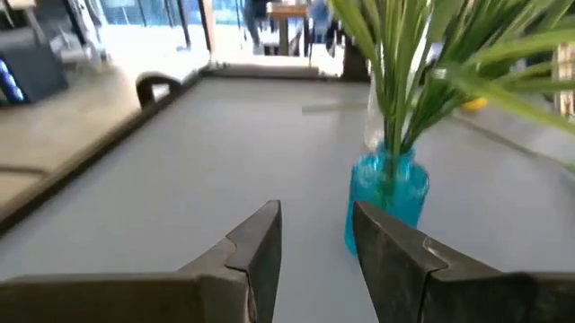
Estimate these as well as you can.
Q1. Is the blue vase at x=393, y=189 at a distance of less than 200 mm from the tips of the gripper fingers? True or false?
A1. true

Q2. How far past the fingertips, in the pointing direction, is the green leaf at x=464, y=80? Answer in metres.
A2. 0.035

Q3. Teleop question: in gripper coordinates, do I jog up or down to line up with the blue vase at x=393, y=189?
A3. down

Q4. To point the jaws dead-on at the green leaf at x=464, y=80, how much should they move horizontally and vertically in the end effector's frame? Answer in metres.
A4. 0.066 to the right, 0.047 up

